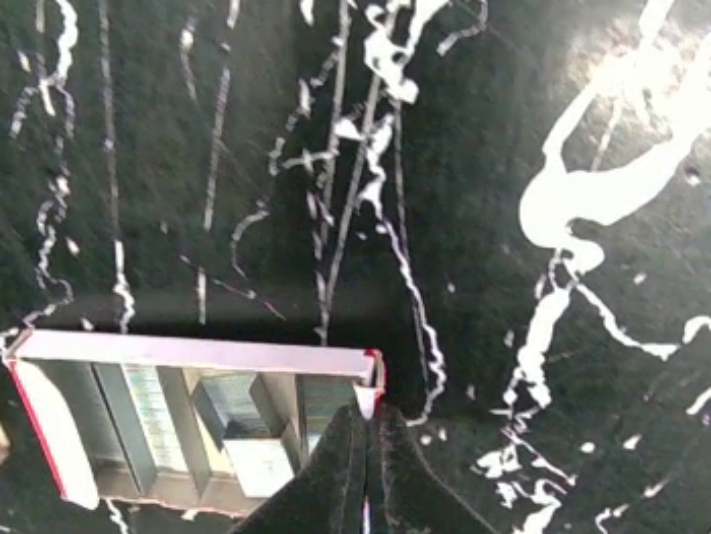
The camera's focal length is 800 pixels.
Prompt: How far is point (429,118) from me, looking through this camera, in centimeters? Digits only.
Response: 12.3

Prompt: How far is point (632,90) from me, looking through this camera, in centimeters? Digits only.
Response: 11.6

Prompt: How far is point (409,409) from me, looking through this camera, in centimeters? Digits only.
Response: 15.4

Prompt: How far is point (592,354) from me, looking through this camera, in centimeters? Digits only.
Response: 14.2

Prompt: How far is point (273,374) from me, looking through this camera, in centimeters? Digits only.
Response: 14.4

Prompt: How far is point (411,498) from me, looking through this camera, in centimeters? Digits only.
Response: 9.6

